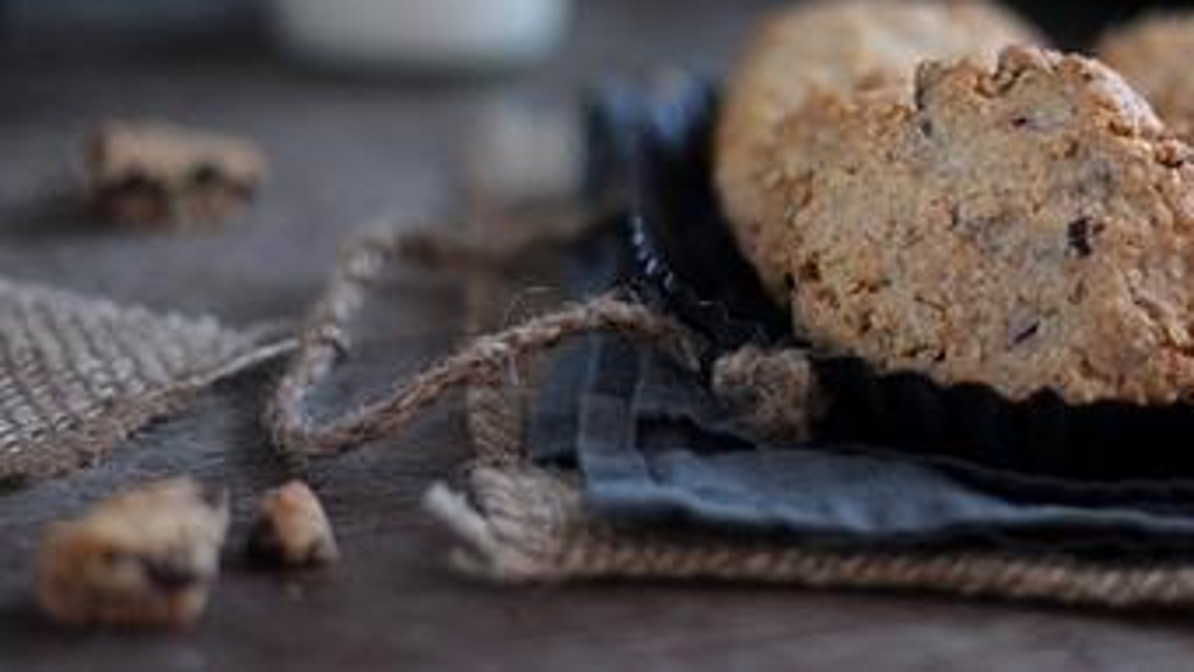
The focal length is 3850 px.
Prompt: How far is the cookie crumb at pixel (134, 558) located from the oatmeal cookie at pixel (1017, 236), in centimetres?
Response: 13.9cm

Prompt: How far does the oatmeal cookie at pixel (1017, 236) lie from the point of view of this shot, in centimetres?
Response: 57.6cm

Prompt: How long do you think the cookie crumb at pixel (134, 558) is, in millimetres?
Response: 28mm

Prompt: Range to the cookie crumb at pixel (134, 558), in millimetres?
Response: 532mm

